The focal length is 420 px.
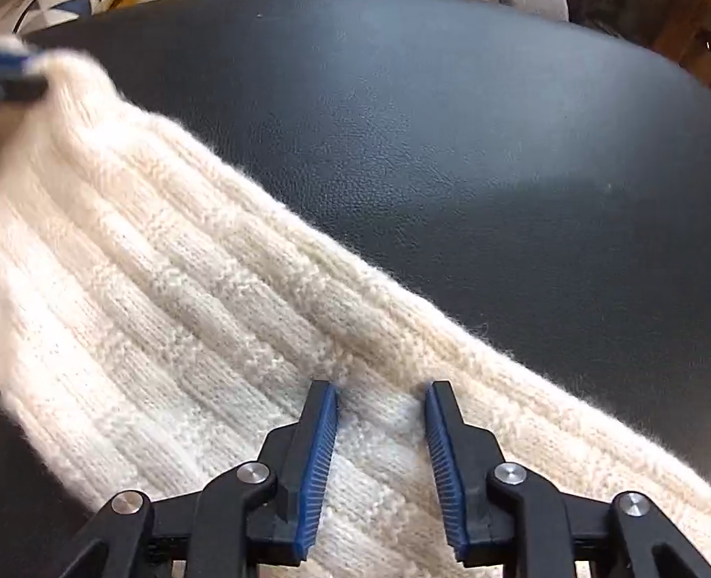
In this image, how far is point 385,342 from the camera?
113mm

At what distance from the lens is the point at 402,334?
0.113m

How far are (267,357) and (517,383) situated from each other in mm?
69

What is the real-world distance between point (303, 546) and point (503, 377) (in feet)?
0.224

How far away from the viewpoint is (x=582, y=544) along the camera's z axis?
0.063 meters

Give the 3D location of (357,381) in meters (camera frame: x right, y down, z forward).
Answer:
(0.000, 0.025, 0.113)

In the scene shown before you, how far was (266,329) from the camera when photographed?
0.117 m

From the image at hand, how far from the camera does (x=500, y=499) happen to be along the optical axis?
0.072 metres

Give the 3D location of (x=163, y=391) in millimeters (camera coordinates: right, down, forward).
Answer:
(-57, 30, 111)

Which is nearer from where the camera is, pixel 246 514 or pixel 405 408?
pixel 246 514

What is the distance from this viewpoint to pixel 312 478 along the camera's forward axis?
82 millimetres

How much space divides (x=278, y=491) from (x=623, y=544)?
0.069 meters

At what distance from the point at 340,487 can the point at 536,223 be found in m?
0.096

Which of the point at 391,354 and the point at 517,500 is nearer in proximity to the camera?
the point at 517,500

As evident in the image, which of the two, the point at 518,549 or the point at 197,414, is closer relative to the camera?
the point at 518,549

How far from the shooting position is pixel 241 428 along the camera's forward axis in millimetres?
108

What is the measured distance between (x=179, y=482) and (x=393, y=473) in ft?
0.193

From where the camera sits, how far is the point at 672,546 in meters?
0.050

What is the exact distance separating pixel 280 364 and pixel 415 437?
42 mm

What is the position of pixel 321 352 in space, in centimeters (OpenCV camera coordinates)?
(-0.9, 1.7, 11.5)

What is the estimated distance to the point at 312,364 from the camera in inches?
4.51
